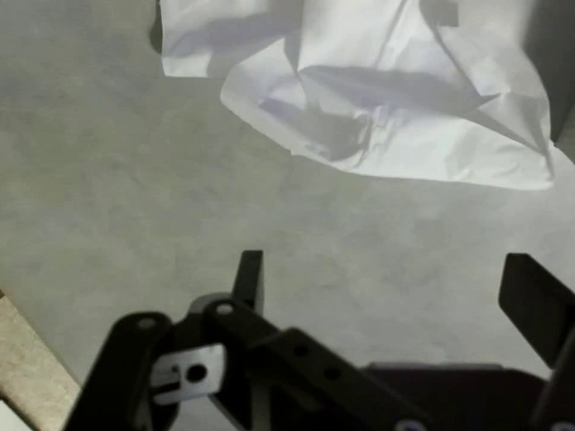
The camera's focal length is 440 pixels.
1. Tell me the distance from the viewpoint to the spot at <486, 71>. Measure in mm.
Around 307 mm.
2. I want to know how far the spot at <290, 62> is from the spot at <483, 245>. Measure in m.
0.255 m
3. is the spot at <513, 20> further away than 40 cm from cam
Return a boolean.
false
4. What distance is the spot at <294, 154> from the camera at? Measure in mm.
About 349 mm.
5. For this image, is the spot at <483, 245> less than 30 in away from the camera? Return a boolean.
true
